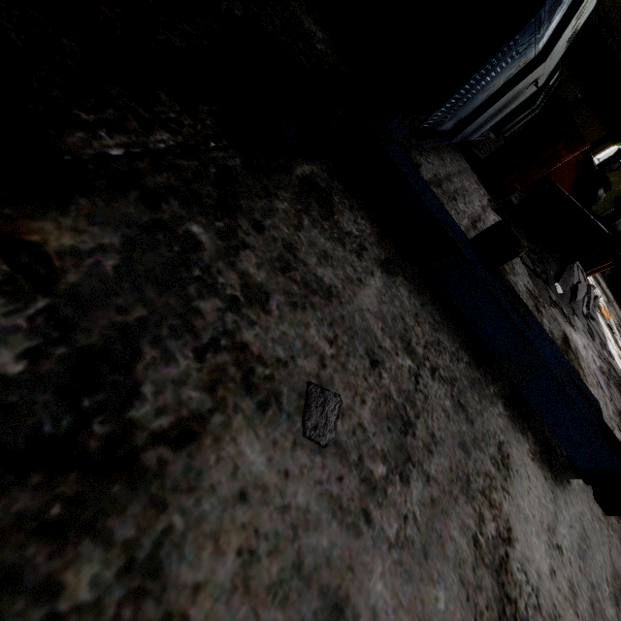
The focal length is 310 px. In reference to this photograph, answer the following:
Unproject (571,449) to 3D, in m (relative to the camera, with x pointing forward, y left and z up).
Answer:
(1.54, -1.29, -0.69)

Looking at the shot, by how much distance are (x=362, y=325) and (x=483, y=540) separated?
85 cm

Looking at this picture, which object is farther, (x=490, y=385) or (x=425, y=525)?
(x=490, y=385)

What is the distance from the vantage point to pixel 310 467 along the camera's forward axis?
2.56 feet

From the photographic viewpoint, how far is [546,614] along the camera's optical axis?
1.12 metres

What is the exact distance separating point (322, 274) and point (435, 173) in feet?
7.27

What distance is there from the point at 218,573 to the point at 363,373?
65 cm

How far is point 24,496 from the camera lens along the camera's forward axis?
0.46 metres

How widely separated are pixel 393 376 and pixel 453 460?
1.28ft

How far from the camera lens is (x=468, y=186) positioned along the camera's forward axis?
3.39 metres

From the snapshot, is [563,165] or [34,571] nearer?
[34,571]

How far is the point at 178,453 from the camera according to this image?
2.00 ft

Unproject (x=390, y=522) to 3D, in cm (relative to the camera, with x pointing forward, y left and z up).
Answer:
(86, -22, -59)

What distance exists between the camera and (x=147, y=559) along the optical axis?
0.52 metres

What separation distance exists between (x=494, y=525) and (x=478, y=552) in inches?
6.6

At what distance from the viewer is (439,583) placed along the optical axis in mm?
878

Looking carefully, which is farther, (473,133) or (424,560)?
(473,133)

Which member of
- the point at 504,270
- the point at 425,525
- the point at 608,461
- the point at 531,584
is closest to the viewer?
the point at 425,525

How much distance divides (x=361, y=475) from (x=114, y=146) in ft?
3.64

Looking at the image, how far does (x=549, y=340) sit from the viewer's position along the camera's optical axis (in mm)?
1712

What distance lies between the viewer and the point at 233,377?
750 mm

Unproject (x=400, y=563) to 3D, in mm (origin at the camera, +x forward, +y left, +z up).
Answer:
(826, -239, -673)

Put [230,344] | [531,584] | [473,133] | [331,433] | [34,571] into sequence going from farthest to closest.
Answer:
[473,133], [531,584], [331,433], [230,344], [34,571]
